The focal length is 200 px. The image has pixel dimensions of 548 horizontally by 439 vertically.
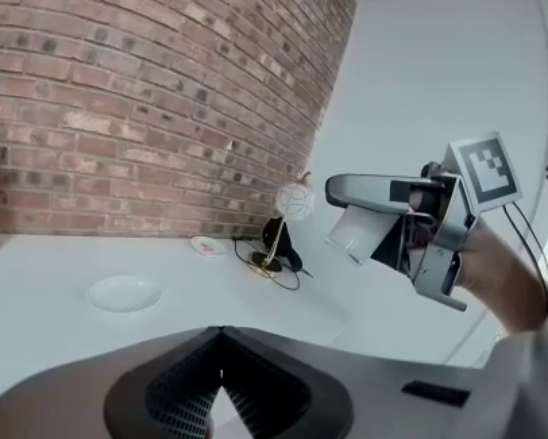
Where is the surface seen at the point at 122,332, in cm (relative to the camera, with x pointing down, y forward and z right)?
(21.6, 27.6, -27.1)

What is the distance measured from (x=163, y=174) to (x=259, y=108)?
1.499 feet

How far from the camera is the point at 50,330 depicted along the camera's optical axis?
185mm

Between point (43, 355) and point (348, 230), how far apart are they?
472 mm

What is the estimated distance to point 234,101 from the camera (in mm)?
669

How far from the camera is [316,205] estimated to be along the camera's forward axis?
3.651 feet

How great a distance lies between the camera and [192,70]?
1.687ft

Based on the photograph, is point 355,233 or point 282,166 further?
point 282,166

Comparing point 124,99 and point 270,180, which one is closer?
point 124,99

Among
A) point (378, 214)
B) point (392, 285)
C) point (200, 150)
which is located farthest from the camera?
point (392, 285)

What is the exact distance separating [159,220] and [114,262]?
0.791 ft

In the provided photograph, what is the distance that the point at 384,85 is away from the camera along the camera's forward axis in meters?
0.922

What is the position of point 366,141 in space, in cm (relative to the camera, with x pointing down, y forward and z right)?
(-37.8, 98.1, 46.2)

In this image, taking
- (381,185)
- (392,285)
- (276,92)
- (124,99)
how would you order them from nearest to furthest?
(381,185) → (124,99) → (276,92) → (392,285)

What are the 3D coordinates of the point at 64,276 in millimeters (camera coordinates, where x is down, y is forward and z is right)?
(129, 295, -465)

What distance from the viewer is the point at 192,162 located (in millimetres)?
650

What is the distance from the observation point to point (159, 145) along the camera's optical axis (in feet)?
1.768

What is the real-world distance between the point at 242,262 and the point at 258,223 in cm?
32.3

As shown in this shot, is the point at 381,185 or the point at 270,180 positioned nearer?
the point at 381,185

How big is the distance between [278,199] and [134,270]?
0.497m

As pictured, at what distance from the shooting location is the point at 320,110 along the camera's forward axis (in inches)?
41.37

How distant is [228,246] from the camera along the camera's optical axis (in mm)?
863

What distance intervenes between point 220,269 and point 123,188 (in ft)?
1.366
